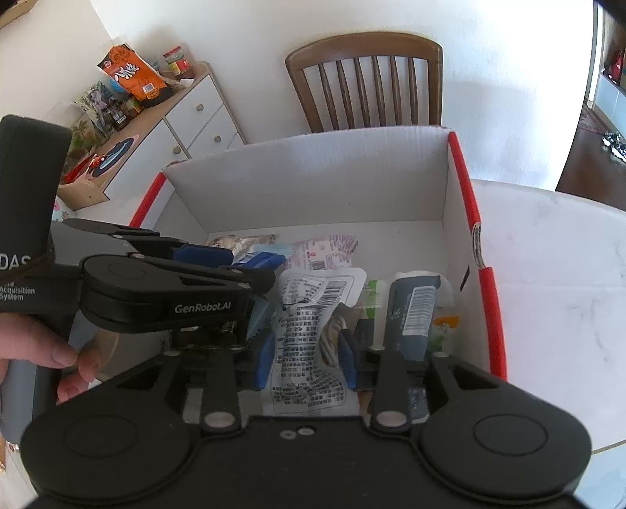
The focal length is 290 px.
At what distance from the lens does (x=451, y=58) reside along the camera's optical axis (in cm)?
57.9

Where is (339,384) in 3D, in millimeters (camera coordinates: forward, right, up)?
(152, 12, -59)

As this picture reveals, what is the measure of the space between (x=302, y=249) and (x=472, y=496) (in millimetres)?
195

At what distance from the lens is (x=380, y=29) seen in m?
0.55

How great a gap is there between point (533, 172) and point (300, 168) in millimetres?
1057

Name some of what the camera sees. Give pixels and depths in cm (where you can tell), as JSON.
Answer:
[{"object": "box wall", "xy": [313, 188], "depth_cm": 23.8}, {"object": "grey-blue packet", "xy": [415, 309], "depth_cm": 15.7}, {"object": "white table", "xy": [548, 274], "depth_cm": 20.6}, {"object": "crumpled white pouch", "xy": [309, 313]}, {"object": "white drawer cabinet", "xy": [188, 121], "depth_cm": 66.5}]

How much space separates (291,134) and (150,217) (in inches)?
31.54

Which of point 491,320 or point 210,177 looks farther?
point 210,177

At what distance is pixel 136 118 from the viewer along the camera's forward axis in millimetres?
649

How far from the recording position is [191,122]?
67.8 centimetres

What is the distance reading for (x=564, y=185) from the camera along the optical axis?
31.50 inches

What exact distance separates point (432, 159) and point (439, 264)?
0.09 m

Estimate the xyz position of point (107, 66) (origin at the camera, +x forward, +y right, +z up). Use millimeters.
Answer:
(505, -584, 581)

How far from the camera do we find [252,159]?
219 millimetres

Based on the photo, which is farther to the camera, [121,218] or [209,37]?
[209,37]

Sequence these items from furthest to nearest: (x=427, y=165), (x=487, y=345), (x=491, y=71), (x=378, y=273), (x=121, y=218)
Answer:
(x=491, y=71), (x=121, y=218), (x=378, y=273), (x=427, y=165), (x=487, y=345)

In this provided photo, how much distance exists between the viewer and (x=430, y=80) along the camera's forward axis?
1.991ft

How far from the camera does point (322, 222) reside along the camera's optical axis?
0.28 m
